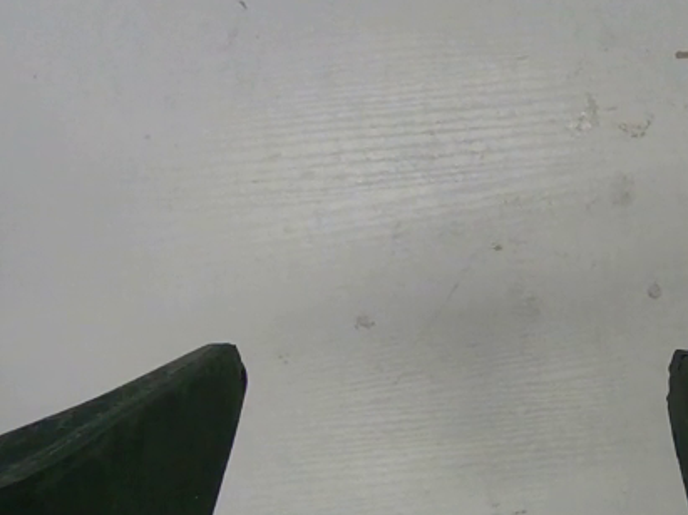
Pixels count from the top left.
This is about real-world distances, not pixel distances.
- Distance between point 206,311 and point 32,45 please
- 0.143 m
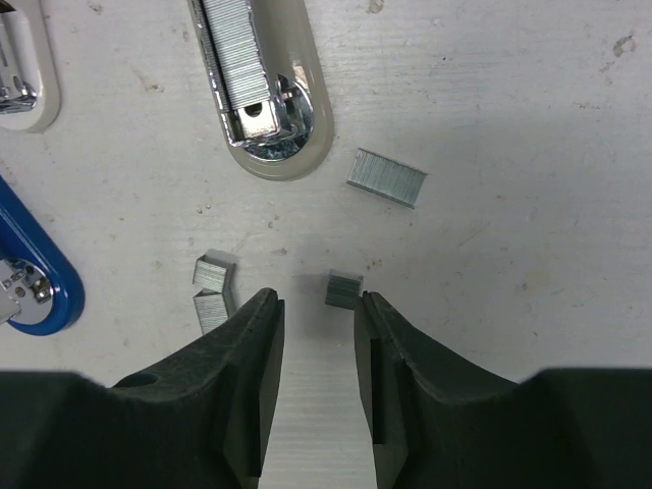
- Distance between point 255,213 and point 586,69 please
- 0.120 m
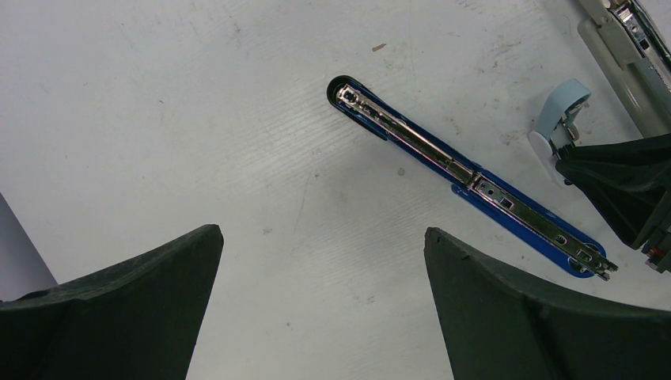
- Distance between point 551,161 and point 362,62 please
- 0.184 m
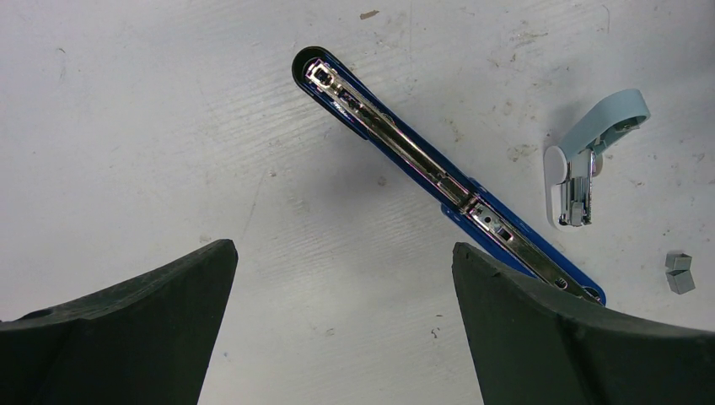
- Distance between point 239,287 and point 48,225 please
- 0.146 m
